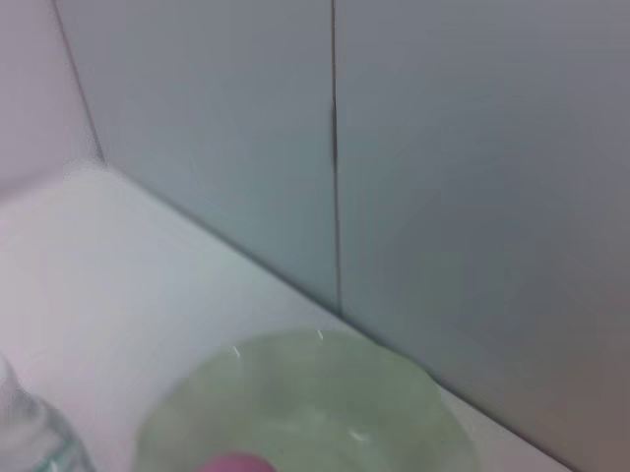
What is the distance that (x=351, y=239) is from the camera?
1.607 ft

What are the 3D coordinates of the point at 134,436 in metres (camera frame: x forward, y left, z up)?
(0.458, 0.142, -0.152)

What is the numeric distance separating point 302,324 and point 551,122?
295 millimetres

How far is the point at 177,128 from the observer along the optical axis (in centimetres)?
59.9

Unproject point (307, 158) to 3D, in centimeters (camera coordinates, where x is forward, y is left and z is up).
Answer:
(47.9, 1.1, 6.3)

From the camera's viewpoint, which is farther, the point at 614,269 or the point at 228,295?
the point at 228,295

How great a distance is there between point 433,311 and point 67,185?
49.3 cm

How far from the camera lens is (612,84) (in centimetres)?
29.0

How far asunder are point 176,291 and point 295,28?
0.933ft

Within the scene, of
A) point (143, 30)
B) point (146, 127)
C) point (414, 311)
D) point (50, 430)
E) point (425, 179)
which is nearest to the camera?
point (50, 430)

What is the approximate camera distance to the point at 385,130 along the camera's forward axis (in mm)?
406

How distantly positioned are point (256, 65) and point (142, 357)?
0.265 m

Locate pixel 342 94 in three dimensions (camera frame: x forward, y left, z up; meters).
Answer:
(0.418, -0.014, 0.100)

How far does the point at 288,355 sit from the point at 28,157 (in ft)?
1.507

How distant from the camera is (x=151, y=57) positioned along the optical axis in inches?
22.35

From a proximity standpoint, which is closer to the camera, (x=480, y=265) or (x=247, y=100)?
(x=480, y=265)

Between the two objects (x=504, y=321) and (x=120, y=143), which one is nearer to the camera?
(x=504, y=321)

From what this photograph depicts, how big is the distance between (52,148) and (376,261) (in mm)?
466

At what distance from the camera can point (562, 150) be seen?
325 millimetres

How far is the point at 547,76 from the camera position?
0.311m

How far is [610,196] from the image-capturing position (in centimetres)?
31.7

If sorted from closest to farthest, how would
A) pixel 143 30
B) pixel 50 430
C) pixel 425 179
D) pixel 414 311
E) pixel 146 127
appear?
pixel 50 430, pixel 425 179, pixel 414 311, pixel 143 30, pixel 146 127

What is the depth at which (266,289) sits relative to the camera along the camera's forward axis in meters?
0.577
